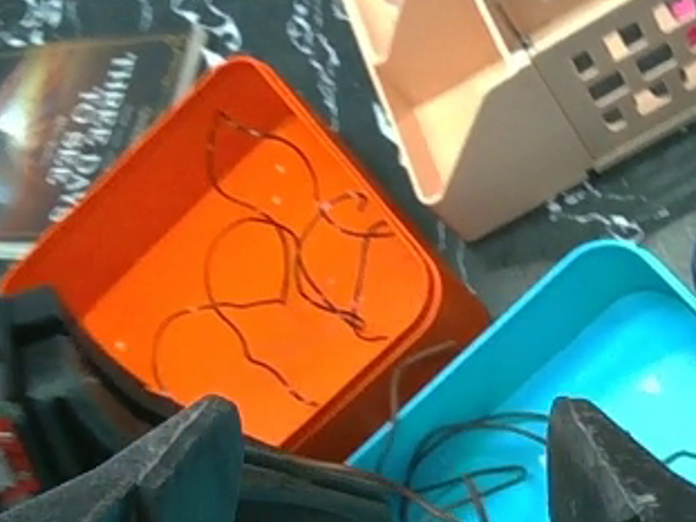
What depth would a depth sensor at the camera report for the surface at 591,258? Answer in cm.
=> 34.4 centimetres
What depth would a depth sensor at the camera report for the surface at 428,155? Answer in cm.
=> 45.1 centimetres
What depth would a depth sensor at the camera report for the surface at 444,5? Answer in cm.
=> 42.4 centimetres
What depth would a depth sensor at the camera report for the surface at 390,446? Answer in cm.
=> 36.2 centimetres
